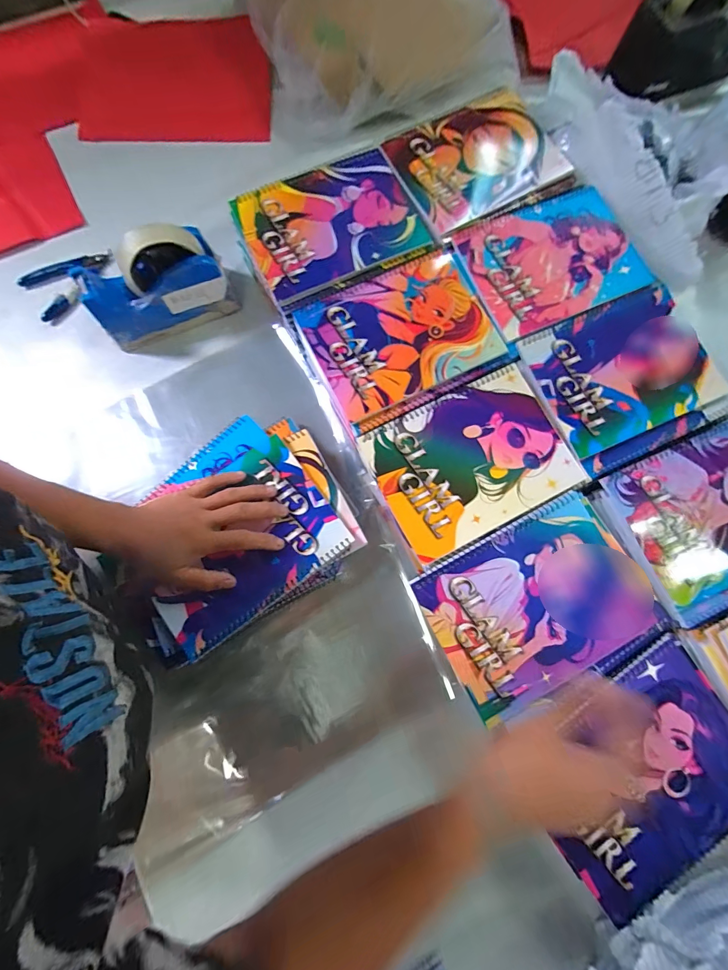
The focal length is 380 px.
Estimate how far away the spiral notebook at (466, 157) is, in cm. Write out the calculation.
Endpoints: (408, 191), (540, 128)
Physical size ≈ 18.0 cm
Size in pixels = √((540 - 408)² + (191 - 128)²) = 146 px
Distance from the camera = focal length × physical size / size in pixels = 380 × 18.0 / 146 = 46.8 cm
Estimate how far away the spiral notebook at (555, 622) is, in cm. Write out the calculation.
Endpoints: (447, 658), (626, 552)
Physical size ≈ 20.2 cm
Size in pixels = √((626 - 447)² + (658 - 552)²) = 208 px
Distance from the camera = focal length × physical size / size in pixels = 380 × 20.2 / 208 = 36.9 cm
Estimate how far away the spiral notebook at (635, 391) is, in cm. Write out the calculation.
Endpoints: (551, 414), (697, 336)
Physical size ≈ 18.4 cm
Size in pixels = √((697 - 551)² + (414 - 336)²) = 166 px
Distance from the camera = focal length × physical size / size in pixels = 380 × 18.4 / 166 = 42.1 cm
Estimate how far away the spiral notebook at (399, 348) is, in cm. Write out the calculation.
Endpoints: (319, 371), (478, 297)
Physical size ≈ 19.5 cm
Size in pixels = √((478 - 319)² + (371 - 297)²) = 175 px
Distance from the camera = focal length × physical size / size in pixels = 380 × 19.5 / 175 = 42.3 cm
